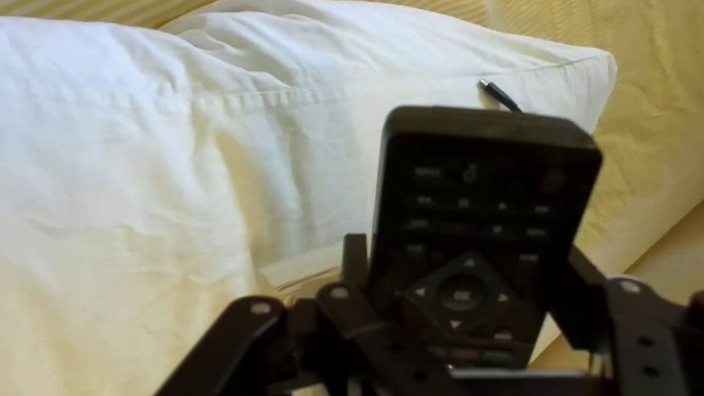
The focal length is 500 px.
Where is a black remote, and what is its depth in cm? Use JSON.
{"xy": [487, 172], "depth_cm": 12.7}
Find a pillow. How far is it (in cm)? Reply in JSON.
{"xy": [148, 159], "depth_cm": 24.4}
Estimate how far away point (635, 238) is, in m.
1.18
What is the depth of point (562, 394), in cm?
9.0
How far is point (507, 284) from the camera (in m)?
0.14
